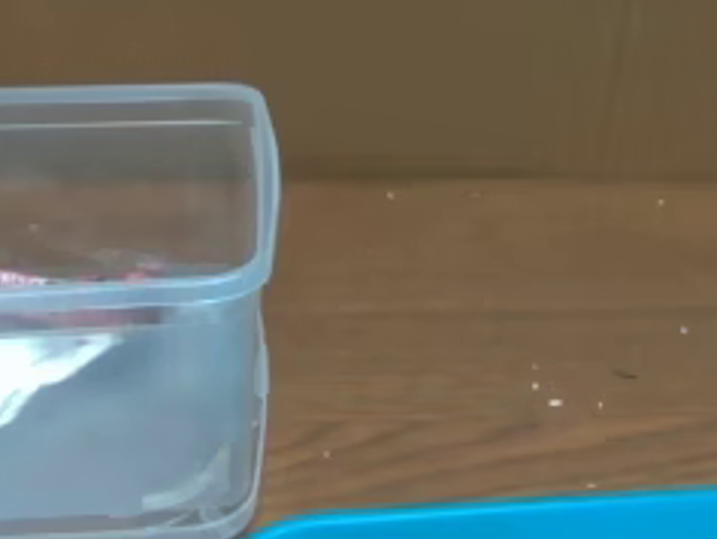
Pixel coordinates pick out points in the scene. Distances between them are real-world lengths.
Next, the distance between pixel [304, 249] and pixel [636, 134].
Pixel [304, 249] and pixel [636, 134] are 230 mm apart.
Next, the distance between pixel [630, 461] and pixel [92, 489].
Pixel [630, 461] and pixel [92, 489] are 202 mm apart.
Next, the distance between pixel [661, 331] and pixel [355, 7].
Pixel [661, 331] and pixel [355, 7] are 251 mm apart.
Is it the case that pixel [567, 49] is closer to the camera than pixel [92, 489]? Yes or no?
No
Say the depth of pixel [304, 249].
Pixel [304, 249] sits 533 mm from the camera.
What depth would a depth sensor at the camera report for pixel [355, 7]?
The depth at pixel [355, 7] is 568 mm.
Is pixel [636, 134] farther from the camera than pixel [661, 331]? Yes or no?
Yes
